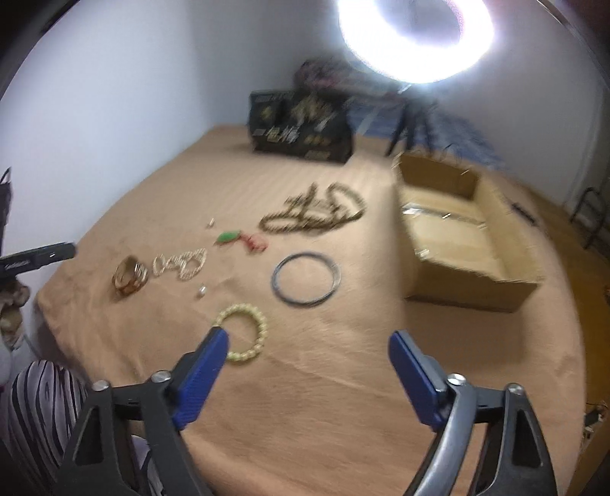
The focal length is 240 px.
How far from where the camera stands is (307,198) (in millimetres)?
350

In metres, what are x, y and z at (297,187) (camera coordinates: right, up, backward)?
(-0.015, 0.131, -0.385)

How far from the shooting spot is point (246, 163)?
467 millimetres

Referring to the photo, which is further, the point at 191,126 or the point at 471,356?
the point at 191,126

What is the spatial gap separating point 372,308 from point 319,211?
16.8 centimetres

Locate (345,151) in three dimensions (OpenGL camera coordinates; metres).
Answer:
(0.078, 0.228, -0.428)

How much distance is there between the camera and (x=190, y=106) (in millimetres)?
531

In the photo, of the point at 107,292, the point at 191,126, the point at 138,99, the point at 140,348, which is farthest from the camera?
the point at 191,126

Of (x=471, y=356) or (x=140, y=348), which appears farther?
(x=140, y=348)

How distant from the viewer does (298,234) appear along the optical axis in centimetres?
30.4

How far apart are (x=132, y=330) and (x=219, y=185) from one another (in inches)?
11.95

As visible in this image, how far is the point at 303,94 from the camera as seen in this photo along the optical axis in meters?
0.378

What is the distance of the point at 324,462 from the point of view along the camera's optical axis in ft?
0.453

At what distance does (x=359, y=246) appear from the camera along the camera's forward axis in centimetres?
28.6

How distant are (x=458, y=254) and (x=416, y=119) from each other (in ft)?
0.885

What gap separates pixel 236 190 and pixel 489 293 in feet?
1.333

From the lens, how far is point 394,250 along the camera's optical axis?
10.97 inches

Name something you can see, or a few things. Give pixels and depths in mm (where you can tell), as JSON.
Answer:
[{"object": "empty cardboard box", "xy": [458, 244], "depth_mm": 276}, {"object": "pearl bracelet", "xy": [248, 332]}]
